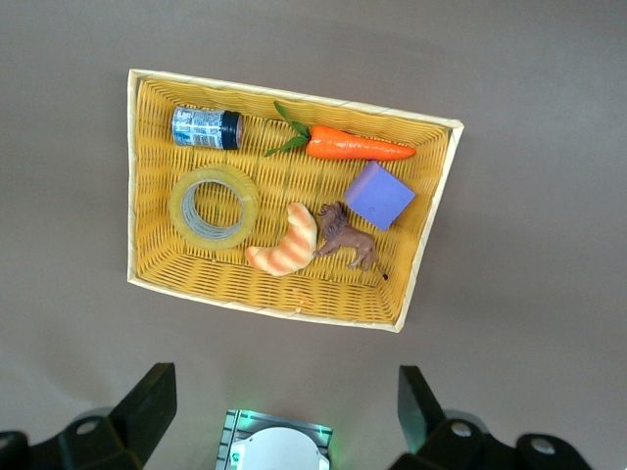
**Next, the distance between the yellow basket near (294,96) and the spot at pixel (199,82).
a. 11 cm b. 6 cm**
a.

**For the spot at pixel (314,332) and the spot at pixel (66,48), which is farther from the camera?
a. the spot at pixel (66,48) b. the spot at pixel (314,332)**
b.

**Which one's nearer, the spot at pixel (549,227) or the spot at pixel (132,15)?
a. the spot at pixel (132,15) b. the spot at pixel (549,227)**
a.

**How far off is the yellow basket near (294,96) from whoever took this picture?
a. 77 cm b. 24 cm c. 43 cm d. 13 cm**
c.

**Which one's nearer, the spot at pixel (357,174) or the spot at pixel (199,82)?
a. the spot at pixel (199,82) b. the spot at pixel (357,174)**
a.

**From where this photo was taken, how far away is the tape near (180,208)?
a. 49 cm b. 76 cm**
a.

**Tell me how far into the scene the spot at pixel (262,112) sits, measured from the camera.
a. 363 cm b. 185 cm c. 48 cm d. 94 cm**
c.

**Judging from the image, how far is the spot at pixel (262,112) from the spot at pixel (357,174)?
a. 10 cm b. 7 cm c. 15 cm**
c.

